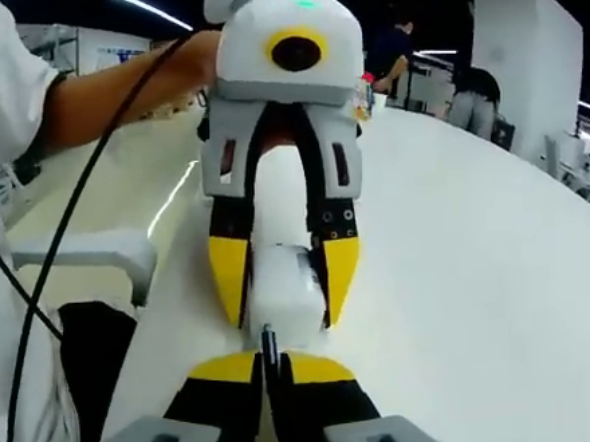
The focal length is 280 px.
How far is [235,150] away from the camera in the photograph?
0.15 meters

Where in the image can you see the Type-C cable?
(268, 340)

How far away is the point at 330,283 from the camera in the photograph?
150 millimetres

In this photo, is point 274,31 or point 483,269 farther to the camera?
point 483,269

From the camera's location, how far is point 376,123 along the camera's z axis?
0.91m

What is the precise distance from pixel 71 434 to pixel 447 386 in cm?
31.3

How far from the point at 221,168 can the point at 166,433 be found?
0.413 feet

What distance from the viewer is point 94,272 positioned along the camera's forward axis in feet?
3.84

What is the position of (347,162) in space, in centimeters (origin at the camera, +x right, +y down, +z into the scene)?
(3.0, -3.3, 15.7)

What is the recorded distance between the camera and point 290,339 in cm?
14.2

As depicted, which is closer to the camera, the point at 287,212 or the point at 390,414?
the point at 390,414

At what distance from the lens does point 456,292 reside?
194mm

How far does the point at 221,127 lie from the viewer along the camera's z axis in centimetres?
14.4

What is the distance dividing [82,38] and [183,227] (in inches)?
216.00

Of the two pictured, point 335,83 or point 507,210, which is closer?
point 335,83

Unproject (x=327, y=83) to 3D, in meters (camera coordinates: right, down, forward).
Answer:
(0.015, -0.060, 0.113)

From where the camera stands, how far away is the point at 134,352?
0.408ft

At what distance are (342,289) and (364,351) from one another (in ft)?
0.13
